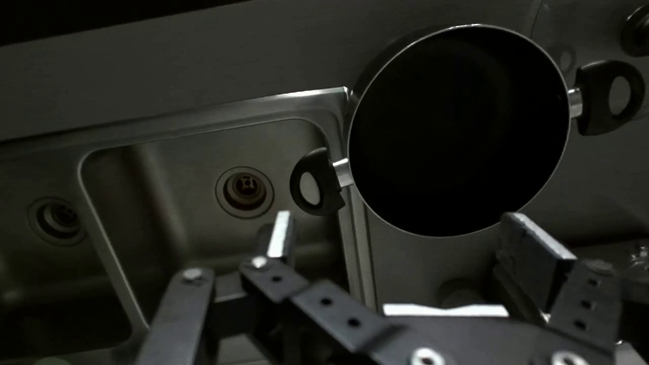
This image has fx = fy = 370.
[INFO] the short side handle seen at (314, 163) span across (centimeters): 5.7
[INFO] measured distance the short side handle seen at (314, 163) to the round dark knob seen at (634, 39) (centimeters): 40.4
